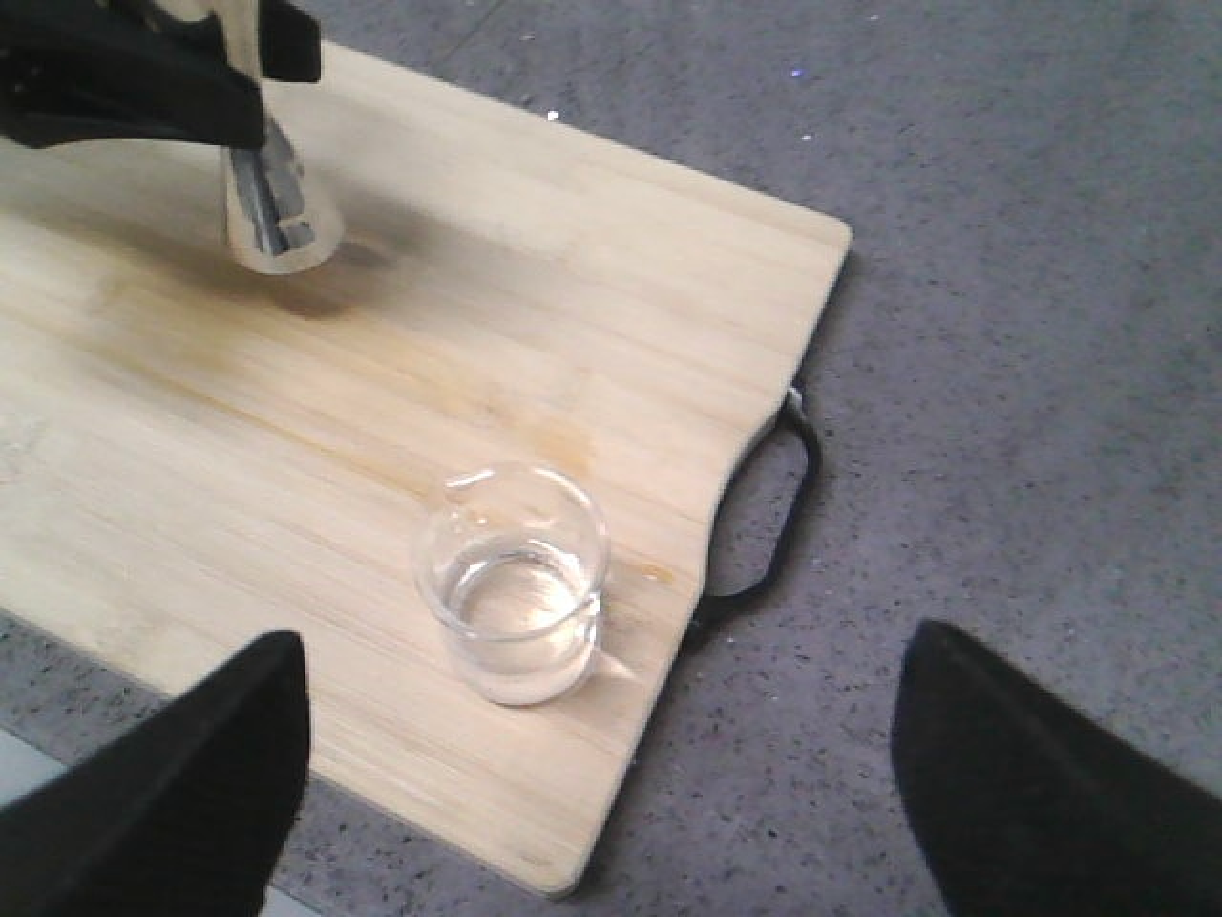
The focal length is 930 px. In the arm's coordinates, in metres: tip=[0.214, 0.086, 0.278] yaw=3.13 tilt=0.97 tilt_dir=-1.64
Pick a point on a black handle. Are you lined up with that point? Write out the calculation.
Black handle: pixel (715, 610)
Going straight down, the gripper lands at: (579, 902)
Offset right in the picture ≈ 0.043 m
Offset up in the picture ≈ 0.082 m
Picture right, in the arm's axes = (cos(yaw), sin(yaw)) = (cos(3.13), sin(3.13)) = (-1.000, 0.012)
Picture up, in the arm's axes = (-sin(yaw), cos(yaw)) = (-0.012, -1.000)
Move = offset right × picture right + offset up × picture up = 0.043 × (-1.000, 0.012) + 0.082 × (-0.012, -1.000) = (-0.044, -0.081) m
New position = tip + move = (0.214, 0.086) + (-0.044, -0.081) = (0.170, 0.005) m
Distance to move = √((-0.044)² + (-0.081)²) = 0.092 m
Lined up (within 0.02 m)? 0.092 ≥ 0.02, so no
